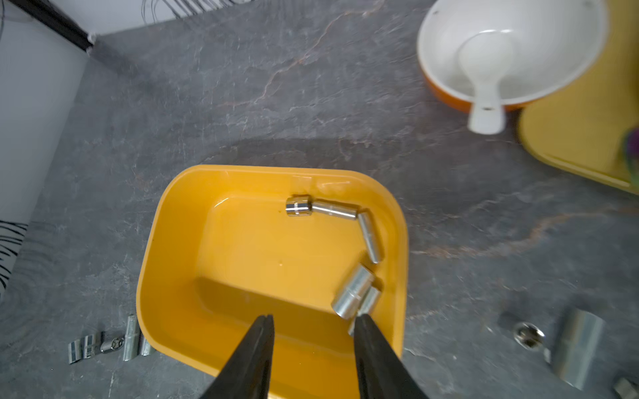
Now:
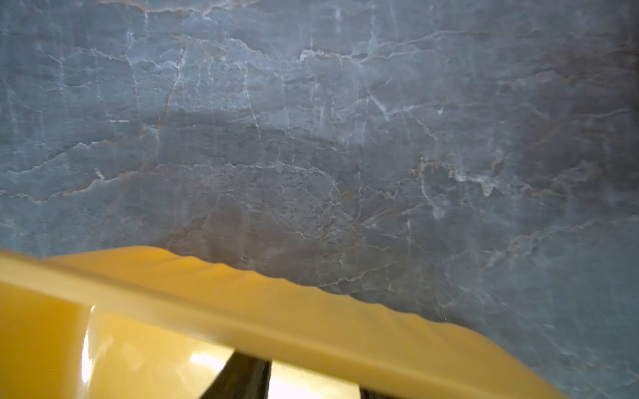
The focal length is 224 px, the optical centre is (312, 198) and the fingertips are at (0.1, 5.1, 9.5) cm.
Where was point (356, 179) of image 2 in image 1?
[313, 150]
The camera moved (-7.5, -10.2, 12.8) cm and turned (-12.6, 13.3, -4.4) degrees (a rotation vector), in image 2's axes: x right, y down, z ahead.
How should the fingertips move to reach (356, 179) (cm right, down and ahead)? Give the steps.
Match in image 1: (313, 150)
Lens distortion: small
Without the rotation = (313, 150) rotated by (12.6, -13.3, 4.4) degrees = (264, 91)
Shift in x = 264 - 356 = -92 px
Pixels from centre = 264 - 312 = -48 px
Depth = (focal length * move right - pixels from centre * move ahead) / shift = (224 * (-7.5) - (-48) * 12.8) / (-92) = (-1680 - (-614.4)) / (-92) = -1065.6 / (-92) = 11.6 cm
Right of the camera = (x - centre x) * depth / focal length = (356 - 312) * 11.6 / 224 = 2.3 cm
Down from the camera = (y - centre y) * depth / focal length = (179 - 198) * 11.6 / 224 = -1.0 cm
Offset = (right, down, depth) - fingertips = (2.3, -1.0, 11.6) - (0.1, 5.1, 9.5) = (2.2, -6.1, 2.1) cm
Between the fingers? no
